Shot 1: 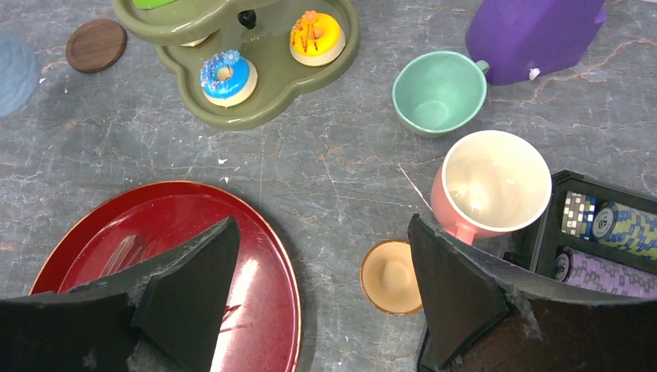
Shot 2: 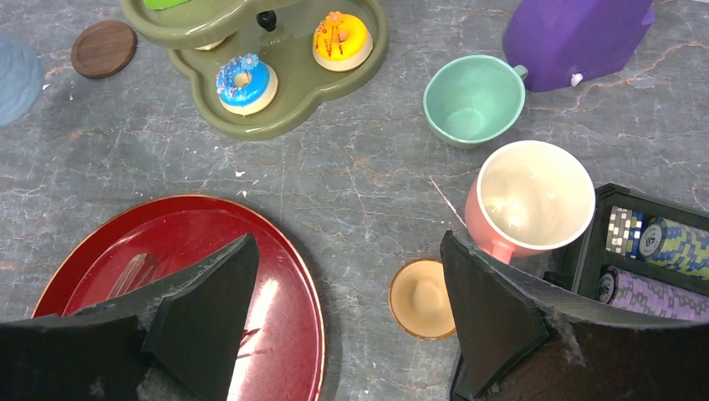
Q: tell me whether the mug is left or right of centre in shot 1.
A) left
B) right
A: B
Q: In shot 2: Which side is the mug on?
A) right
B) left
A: A
